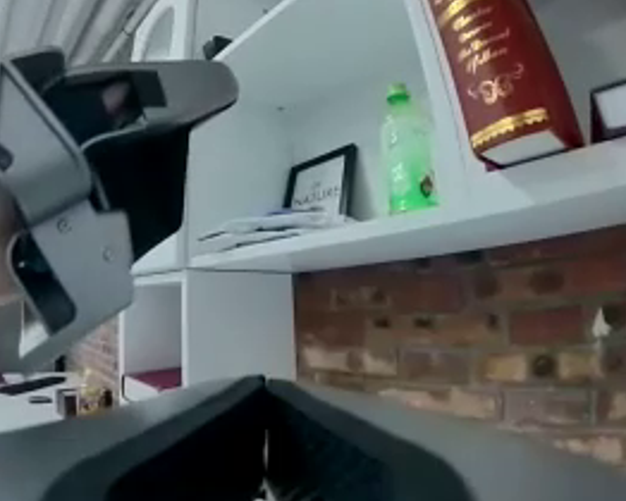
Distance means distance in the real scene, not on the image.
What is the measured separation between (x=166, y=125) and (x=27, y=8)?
102.13 inches

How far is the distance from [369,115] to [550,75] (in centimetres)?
42.2

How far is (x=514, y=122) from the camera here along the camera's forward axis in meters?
0.19

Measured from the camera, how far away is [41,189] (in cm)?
10.4

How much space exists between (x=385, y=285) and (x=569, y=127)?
0.47m

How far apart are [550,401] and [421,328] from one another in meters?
0.22

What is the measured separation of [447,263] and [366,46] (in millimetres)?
362

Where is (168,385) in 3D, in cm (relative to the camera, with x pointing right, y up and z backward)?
(-24.5, -24.0, -58.7)

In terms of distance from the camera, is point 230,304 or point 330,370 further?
point 330,370

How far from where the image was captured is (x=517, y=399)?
1.596 feet

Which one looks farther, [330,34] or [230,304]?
[230,304]

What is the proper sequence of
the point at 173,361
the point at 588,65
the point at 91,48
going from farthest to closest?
the point at 91,48 > the point at 173,361 > the point at 588,65

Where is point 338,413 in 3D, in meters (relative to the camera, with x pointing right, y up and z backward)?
(0.007, -0.043, -0.092)

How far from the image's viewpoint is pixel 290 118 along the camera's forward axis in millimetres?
706

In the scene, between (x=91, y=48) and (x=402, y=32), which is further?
(x=91, y=48)

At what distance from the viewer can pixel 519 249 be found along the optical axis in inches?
19.50

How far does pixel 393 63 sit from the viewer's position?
53.8 centimetres

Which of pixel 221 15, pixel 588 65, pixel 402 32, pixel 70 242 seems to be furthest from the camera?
pixel 221 15

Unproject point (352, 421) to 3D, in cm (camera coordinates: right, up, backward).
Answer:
(1.0, -4.3, -8.8)

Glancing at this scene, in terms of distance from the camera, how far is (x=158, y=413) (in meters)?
0.09

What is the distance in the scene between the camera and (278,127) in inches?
27.68

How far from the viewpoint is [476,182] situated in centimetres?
25.6

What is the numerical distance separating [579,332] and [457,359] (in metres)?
0.18
